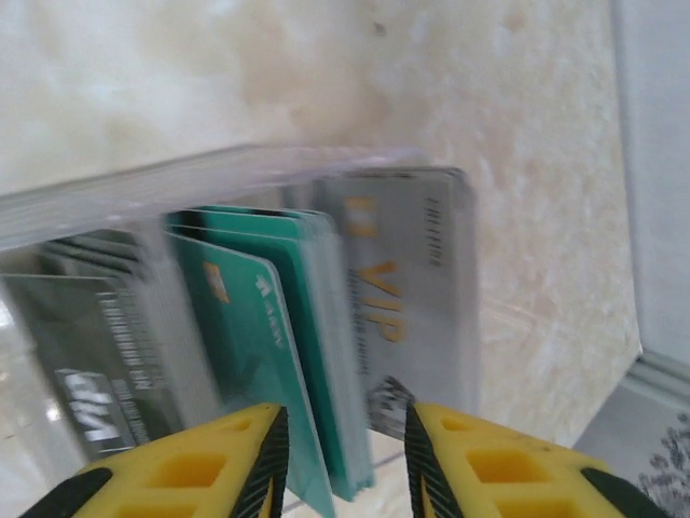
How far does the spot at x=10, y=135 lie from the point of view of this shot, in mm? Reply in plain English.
The spot at x=10, y=135 is at a depth of 113 mm.
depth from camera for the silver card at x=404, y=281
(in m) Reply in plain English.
Looking through the camera, the silver card at x=404, y=281 is about 0.12 m away.
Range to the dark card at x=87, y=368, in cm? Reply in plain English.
The distance from the camera to the dark card at x=87, y=368 is 10 cm.
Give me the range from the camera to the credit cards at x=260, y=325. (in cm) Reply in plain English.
Seen from the camera, the credit cards at x=260, y=325 lies at a depth of 10 cm.
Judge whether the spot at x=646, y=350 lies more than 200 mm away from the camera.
yes
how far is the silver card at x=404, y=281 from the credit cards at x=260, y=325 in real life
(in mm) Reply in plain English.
The distance from the credit cards at x=260, y=325 to the silver card at x=404, y=281 is 41 mm.
